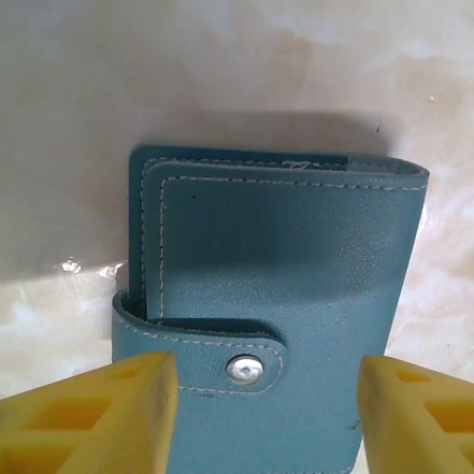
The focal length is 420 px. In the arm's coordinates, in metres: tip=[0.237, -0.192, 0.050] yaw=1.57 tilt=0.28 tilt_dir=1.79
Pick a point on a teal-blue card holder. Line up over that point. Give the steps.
Teal-blue card holder: pixel (268, 258)
Where the gripper would land: (252, 333)
Gap right in the picture ≈ 0.005 m
Gap up in the picture ≈ 0.020 m
Picture right, in the arm's axes = (cos(yaw), sin(yaw)) = (cos(1.57), sin(1.57)) = (0.001, 1.000)
Picture up, in the arm's axes = (-sin(yaw), cos(yaw)) = (-1.000, 0.001)
Move = gap right · picture right + gap up · picture up = 0.005 · (0.001, 1.000) + 0.020 · (-1.000, 0.001) = (-0.020, 0.005) m
New position = tip + move = (0.237, -0.192) + (-0.020, 0.005) = (0.217, -0.187) m
Distance to move = √((-0.020)² + 0.005²) = 0.021 m
Lined up before moving (within 0.02 m)? 0.021 ≥ 0.02, so no
